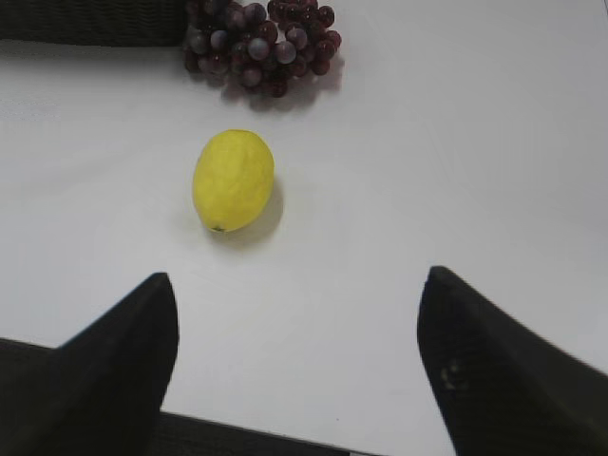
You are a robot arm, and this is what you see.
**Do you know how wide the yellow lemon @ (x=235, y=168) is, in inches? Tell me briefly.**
The physical width of the yellow lemon @ (x=235, y=168) comes out to 2.2 in.

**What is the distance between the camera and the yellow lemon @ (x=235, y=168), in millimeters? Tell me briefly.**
From where the picture was taken, the yellow lemon @ (x=235, y=168) is about 321 mm away.

